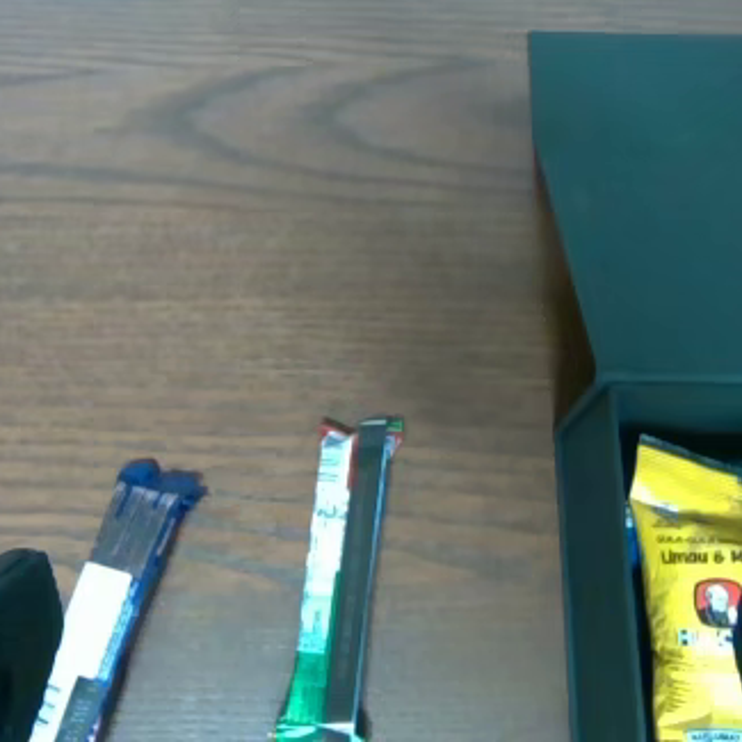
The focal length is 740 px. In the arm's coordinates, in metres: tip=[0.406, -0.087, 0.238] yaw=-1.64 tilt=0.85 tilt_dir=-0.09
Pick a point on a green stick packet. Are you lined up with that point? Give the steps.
Green stick packet: pixel (345, 585)
Spot straight below the gripper: (374, 625)
Error right in the image ≈ -0.012 m
Error up in the image ≈ 0.015 m
Image right, in the arm's axes = (cos(yaw), sin(yaw)) = (cos(-1.64), sin(-1.64)) = (-0.069, -0.998)
Image up, in the arm's axes = (-sin(yaw), cos(yaw)) = (0.998, -0.069)
Move = error right × image right + error up × image up = -0.012 × (-0.069, -0.998) + 0.015 × (0.998, -0.069) = (0.016, 0.011) m
New position = tip + move = (0.406, -0.087) + (0.016, 0.011) = (0.422, -0.076) m
Distance to move = √(0.016² + 0.011²) = 0.019 m
Lined up (within 0.02 m)? 0.019 < 0.02, so yes
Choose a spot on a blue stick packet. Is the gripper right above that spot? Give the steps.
Blue stick packet: pixel (117, 585)
Spot straight below the gripper: (374, 625)
Error right in the image ≈ -0.107 m
Error up in the image ≈ 0.015 m
Image right, in the arm's axes = (cos(yaw), sin(yaw)) = (cos(-1.64), sin(-1.64)) = (-0.069, -0.998)
Image up, in the arm's axes = (-sin(yaw), cos(yaw)) = (0.998, -0.069)
Move = error right × image right + error up × image up = -0.107 × (-0.069, -0.998) + 0.015 × (0.998, -0.069) = (0.022, 0.106) m
New position = tip + move = (0.406, -0.087) + (0.022, 0.106) = (0.428, 0.019) m
Distance to move = √(0.022² + 0.106²) = 0.108 m
Lined up (within 0.02 m)? 0.108 ≥ 0.02, so no
